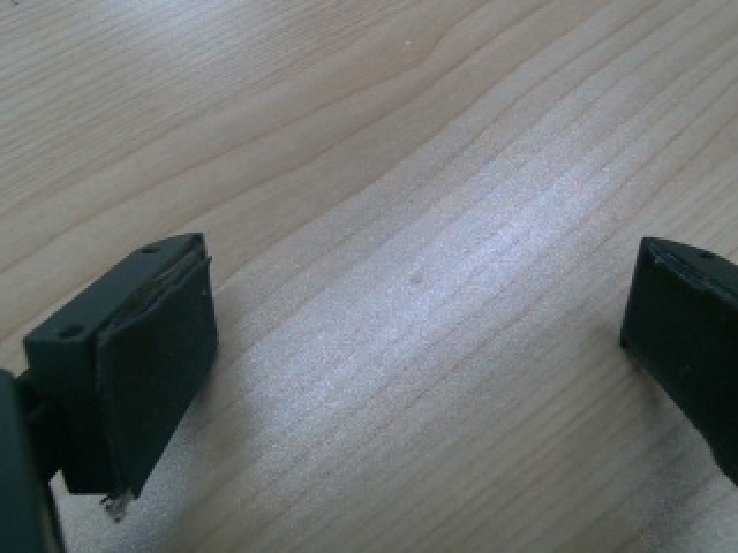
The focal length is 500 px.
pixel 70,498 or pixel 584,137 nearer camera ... pixel 70,498
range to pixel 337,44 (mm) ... 135
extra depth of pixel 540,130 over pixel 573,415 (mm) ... 28
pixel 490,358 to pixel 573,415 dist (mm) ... 19
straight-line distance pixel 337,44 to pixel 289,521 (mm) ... 116
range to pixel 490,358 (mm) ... 100
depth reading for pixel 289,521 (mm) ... 89
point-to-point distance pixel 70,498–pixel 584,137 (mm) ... 134
